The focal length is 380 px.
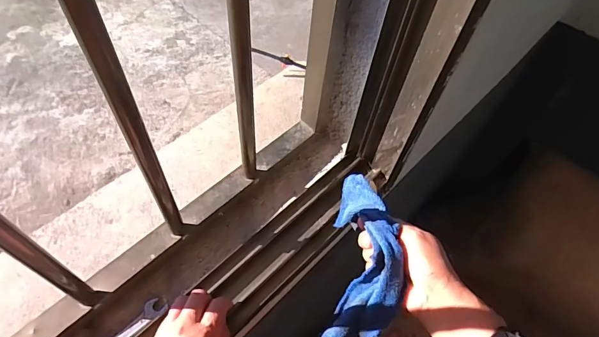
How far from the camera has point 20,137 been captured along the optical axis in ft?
7.321

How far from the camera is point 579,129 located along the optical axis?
1.151 metres

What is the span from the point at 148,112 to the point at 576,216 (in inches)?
94.84

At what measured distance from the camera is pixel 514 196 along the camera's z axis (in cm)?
115.1

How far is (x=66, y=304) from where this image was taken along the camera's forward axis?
0.417 meters

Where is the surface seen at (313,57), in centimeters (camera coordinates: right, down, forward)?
(1.8, -13.9, 49.3)

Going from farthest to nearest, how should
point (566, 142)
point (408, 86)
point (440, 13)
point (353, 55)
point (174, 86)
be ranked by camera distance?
point (174, 86)
point (566, 142)
point (353, 55)
point (408, 86)
point (440, 13)

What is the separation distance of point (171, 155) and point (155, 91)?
907mm

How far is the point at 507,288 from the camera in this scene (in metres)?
1.138

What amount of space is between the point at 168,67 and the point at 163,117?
39.5cm

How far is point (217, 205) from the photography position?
19.89 inches

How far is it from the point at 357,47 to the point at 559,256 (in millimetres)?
953

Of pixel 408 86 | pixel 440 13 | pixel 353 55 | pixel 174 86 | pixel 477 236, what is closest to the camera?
pixel 440 13

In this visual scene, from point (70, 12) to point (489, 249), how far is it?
4.145ft

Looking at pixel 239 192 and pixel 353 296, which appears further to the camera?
pixel 239 192

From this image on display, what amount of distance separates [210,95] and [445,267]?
7.916ft

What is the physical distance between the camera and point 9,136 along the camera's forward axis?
2.238 metres

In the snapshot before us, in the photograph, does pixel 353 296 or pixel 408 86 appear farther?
pixel 408 86

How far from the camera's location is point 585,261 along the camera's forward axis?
1.018m

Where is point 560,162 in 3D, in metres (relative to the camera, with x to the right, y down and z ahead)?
(0.764, -0.018, 1.095)

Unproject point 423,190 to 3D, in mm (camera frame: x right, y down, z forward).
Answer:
(434, 77, 1315)

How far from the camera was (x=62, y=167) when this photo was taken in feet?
6.996
